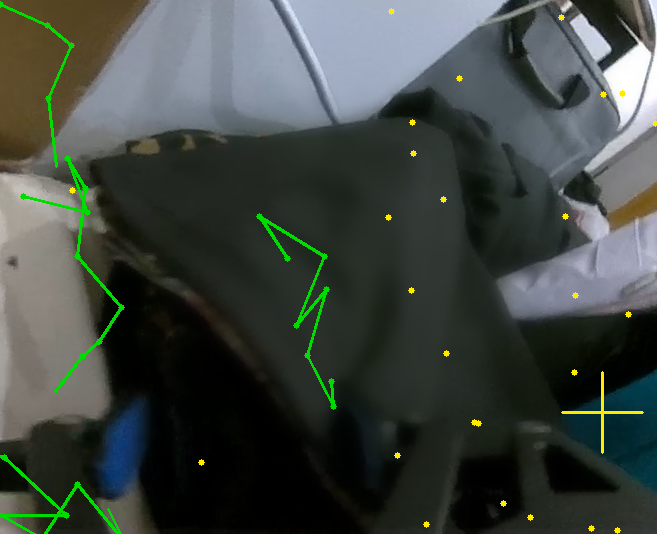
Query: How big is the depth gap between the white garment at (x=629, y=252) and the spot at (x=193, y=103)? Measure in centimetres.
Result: 5.4 centimetres, approximately.
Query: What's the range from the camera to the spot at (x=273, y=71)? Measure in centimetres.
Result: That's 25.7 centimetres.
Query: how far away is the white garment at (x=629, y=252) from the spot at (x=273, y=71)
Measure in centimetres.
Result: Just about 25.2 centimetres.
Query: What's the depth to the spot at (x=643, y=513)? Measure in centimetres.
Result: About 6.4 centimetres.
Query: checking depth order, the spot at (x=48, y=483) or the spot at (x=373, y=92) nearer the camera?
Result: The spot at (x=48, y=483) is closer.
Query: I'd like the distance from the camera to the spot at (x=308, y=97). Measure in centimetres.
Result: The spot at (x=308, y=97) sits about 27.2 centimetres away.
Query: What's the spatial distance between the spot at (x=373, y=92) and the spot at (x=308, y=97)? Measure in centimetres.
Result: About 4.0 centimetres.
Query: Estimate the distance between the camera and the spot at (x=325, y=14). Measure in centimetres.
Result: 23.3 centimetres.
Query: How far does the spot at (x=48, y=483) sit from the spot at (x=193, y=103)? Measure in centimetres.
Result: About 23.1 centimetres apart.
